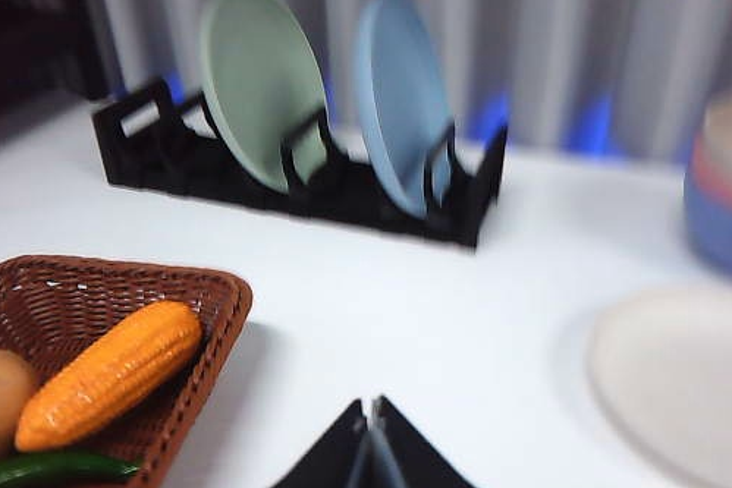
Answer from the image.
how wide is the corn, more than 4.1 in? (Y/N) N
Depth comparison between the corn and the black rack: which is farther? black rack
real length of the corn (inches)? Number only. 5.0
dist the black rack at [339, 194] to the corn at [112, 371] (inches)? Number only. 12.6
